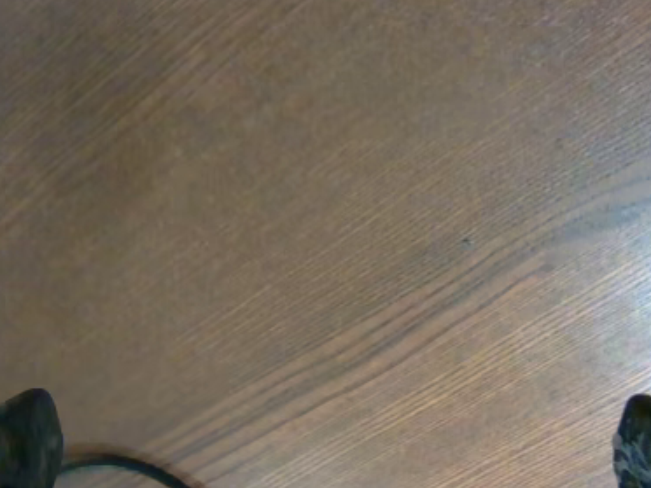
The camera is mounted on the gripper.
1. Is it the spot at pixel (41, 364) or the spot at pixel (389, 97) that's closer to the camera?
The spot at pixel (389, 97), I think.
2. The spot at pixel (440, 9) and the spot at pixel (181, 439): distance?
My estimate is 262 mm.
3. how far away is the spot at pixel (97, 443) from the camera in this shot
Estimated at 329 mm.
